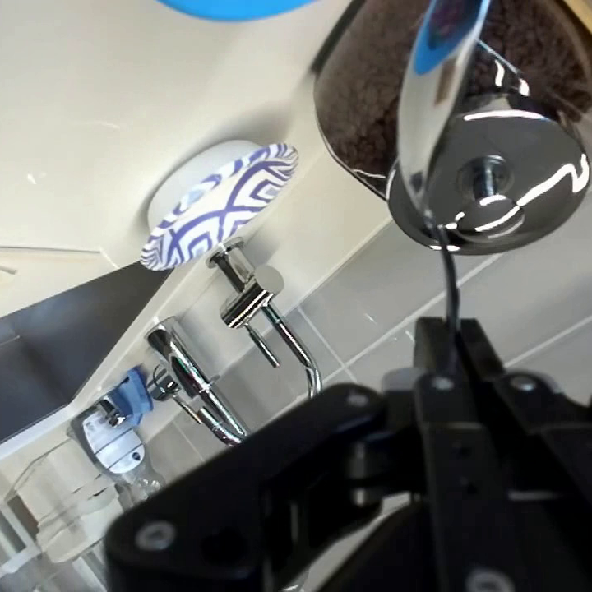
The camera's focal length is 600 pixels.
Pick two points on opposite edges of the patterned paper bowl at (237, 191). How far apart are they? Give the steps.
True span ≈ 14.6 cm
Edges: (141, 256), (297, 155)
Apparent span = √((297 - 141)² + (256 - 155)²) = 186 px
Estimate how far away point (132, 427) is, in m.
1.064
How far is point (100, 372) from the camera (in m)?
0.945
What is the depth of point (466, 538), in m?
0.075
